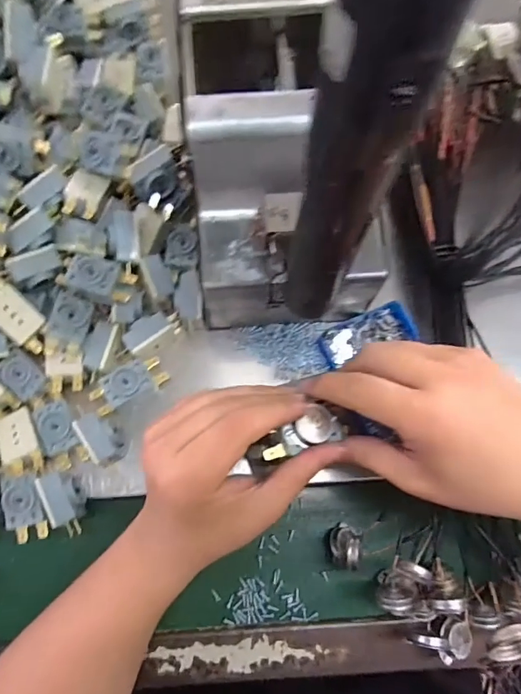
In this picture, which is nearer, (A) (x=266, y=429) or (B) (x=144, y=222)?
(A) (x=266, y=429)

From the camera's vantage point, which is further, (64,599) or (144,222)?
(144,222)

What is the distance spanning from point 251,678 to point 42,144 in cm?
43.0

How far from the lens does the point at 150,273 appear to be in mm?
355

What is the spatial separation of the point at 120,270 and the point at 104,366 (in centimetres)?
7.3

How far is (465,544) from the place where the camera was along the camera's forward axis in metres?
0.32

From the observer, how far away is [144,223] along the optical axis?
361 millimetres

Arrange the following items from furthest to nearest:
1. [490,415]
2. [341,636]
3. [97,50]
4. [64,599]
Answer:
1. [97,50]
2. [341,636]
3. [64,599]
4. [490,415]

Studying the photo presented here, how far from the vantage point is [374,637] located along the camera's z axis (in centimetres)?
31.3

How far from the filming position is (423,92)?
0.14 m

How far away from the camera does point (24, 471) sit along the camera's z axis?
0.31m

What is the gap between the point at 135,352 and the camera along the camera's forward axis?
335 mm

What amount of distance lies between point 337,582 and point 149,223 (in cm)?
31.6

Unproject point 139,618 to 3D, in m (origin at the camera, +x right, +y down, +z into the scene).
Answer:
(-0.079, 0.176, 0.267)

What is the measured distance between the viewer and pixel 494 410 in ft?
0.73

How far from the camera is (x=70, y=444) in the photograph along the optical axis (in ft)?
1.06

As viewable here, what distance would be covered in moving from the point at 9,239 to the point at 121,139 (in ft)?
0.41

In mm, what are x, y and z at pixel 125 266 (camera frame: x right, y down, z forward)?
(-104, -59, 348)

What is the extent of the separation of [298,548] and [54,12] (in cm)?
49.2

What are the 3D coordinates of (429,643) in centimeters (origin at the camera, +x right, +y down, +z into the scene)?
(11.3, 20.0, 28.3)

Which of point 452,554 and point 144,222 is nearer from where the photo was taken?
point 452,554

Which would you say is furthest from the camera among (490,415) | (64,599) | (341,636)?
(341,636)

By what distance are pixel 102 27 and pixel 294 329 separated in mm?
334
